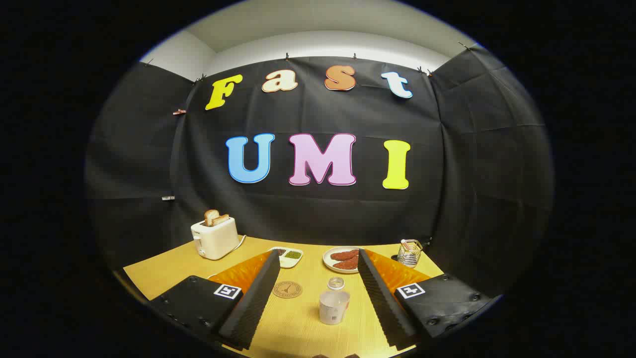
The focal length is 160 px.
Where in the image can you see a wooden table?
(164, 276)

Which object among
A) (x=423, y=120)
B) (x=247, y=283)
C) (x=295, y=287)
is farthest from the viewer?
(x=423, y=120)

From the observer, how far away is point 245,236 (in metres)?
0.792

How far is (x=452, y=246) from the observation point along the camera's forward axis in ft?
2.202

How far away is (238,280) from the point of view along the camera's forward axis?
8.3 centimetres

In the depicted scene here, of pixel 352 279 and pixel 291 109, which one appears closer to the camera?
pixel 352 279

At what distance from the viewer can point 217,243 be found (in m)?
0.522

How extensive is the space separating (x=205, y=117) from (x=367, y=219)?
1336 mm

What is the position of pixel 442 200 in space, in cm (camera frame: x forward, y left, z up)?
(81.9, -76.2, -10.9)

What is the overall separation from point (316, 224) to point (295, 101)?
0.826m

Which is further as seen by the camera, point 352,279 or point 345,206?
point 345,206

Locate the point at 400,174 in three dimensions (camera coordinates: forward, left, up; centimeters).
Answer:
(82.1, -43.1, 6.8)

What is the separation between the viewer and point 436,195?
819 millimetres

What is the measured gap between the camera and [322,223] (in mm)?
844

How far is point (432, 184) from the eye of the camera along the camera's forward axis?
818 millimetres

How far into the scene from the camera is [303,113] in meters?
0.839

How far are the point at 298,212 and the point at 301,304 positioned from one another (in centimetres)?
56.6

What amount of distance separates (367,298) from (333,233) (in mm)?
514
